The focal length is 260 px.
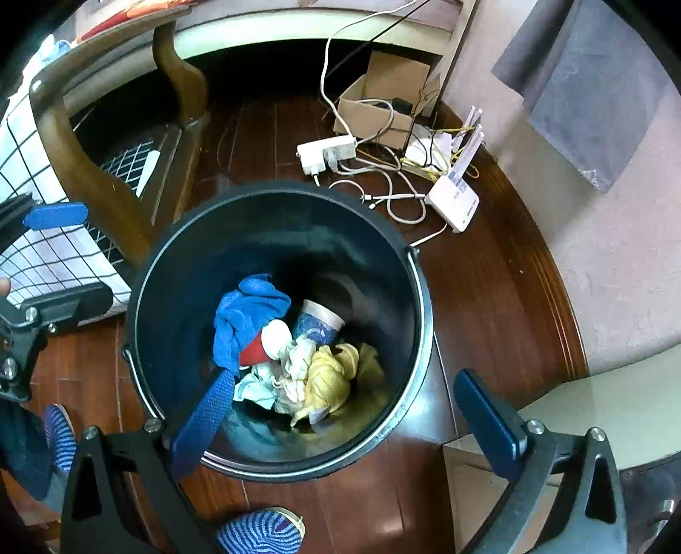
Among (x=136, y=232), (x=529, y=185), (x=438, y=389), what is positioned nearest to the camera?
(x=136, y=232)

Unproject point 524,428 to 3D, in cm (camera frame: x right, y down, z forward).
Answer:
(5.8, 4.4, 6.1)

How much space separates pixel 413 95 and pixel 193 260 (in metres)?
0.818

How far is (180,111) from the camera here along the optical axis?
0.447 m

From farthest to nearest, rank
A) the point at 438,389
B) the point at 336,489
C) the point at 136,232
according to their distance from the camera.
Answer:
the point at 438,389
the point at 336,489
the point at 136,232

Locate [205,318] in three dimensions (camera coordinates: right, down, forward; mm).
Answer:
(-164, 30, 279)

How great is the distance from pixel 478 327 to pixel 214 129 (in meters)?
0.878

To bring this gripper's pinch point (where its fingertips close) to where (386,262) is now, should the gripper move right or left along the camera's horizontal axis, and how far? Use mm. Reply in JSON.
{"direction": "right", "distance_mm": 36}

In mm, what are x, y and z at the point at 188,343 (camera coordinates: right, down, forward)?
(-168, 55, 244)

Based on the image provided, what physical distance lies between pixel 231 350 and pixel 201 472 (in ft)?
0.799

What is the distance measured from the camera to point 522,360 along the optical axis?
434 mm

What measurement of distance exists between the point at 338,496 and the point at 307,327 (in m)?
0.277

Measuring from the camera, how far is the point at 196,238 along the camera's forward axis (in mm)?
213

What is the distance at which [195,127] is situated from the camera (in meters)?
0.485

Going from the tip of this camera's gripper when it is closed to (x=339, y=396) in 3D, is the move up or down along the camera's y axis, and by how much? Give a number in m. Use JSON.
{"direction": "down", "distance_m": 0.082}

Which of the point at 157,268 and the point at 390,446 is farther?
the point at 390,446

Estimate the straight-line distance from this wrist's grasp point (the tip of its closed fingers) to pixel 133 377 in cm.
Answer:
15.7

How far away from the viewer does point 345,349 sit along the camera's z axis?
1.147ft

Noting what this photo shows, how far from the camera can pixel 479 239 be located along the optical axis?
53.4cm

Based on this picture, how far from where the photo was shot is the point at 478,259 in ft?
1.683

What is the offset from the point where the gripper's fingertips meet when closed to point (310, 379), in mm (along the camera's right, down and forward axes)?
(-40, 65, 164)

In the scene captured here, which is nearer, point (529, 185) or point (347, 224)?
point (347, 224)

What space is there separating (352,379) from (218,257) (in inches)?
8.66

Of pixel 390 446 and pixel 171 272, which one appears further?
pixel 390 446

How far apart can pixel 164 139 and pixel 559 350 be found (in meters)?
1.098

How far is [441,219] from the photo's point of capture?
537 mm

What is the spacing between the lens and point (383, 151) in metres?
0.600
